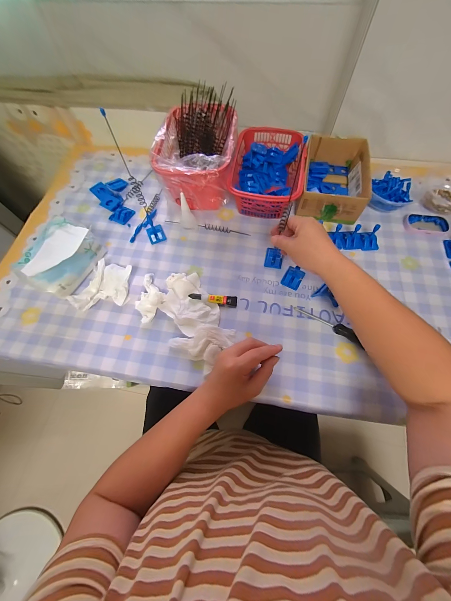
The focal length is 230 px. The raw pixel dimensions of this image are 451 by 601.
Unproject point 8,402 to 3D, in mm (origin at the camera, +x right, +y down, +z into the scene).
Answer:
(-1012, 476, 1066)

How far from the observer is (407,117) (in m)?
0.489

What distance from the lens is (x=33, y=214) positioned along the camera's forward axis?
1.733 feet

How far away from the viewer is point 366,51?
15.96 inches

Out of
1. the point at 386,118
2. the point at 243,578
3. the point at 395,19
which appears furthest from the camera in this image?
the point at 386,118

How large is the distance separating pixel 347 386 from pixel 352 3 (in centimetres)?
68.6

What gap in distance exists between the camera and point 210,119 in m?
0.504

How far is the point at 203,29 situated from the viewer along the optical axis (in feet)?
1.586

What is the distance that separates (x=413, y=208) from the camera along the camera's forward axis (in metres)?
0.500

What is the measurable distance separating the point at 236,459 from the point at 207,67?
817 millimetres

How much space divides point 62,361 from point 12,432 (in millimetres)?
1067

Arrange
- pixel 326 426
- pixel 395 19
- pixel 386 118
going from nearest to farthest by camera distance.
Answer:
pixel 395 19, pixel 386 118, pixel 326 426

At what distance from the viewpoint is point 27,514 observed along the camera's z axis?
0.948 meters

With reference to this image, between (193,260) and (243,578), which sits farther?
(193,260)

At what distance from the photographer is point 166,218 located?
1.683ft

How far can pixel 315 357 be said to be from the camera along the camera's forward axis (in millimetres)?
383

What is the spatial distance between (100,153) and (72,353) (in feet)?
1.766

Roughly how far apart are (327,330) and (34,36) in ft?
3.013

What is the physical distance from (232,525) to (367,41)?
741mm

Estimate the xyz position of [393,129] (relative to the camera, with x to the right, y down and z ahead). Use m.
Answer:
(0.374, -0.382, 0.509)

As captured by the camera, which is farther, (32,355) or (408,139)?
(408,139)

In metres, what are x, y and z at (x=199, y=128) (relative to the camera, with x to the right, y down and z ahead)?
(-0.058, -0.382, 0.508)

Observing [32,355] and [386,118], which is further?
[386,118]
